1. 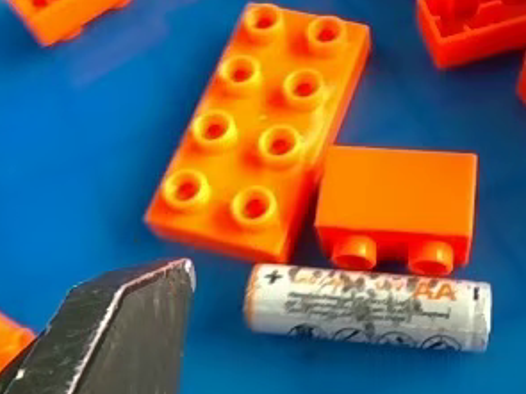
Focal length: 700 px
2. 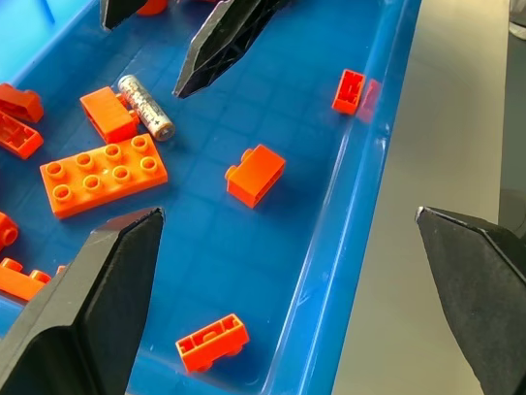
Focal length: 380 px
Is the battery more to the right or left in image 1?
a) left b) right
b) right
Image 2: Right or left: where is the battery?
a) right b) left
b) left
